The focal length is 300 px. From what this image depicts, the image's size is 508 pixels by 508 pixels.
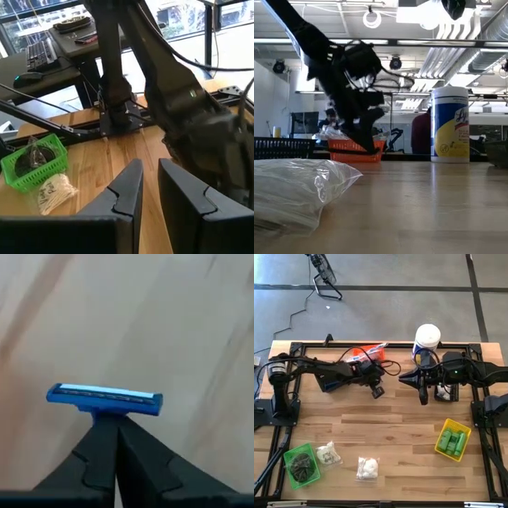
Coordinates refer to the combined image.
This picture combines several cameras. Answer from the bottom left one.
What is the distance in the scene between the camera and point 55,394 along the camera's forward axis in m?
0.102

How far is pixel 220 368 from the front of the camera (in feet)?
0.493

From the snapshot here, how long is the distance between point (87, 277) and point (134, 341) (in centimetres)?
4.3

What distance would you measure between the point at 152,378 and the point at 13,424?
0.226 ft

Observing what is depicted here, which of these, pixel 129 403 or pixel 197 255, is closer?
pixel 129 403

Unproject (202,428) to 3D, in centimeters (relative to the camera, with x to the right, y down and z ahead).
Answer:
(3.4, 2.2, 14.2)

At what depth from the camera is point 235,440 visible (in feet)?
0.466

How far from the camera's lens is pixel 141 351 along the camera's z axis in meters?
0.149

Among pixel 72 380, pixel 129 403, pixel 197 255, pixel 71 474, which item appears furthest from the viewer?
pixel 197 255

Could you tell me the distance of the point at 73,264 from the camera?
0.519 feet

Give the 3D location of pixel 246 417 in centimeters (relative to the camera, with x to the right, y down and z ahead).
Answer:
(5.4, 1.7, 14.5)

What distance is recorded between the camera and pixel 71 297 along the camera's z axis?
15.3 cm

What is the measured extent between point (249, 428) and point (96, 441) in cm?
8.9

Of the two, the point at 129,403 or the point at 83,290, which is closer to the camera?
the point at 129,403

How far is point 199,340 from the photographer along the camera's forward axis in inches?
6.03

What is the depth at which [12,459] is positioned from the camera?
12.9 centimetres

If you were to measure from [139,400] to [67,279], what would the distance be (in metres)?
0.091

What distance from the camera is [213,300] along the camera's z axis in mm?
159

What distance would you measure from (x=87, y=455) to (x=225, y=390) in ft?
0.309

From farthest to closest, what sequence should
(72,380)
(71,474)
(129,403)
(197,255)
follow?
(197,255) > (72,380) > (129,403) > (71,474)

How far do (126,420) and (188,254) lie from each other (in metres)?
0.108

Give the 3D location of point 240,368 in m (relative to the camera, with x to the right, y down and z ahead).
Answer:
(0.053, -0.006, 0.151)
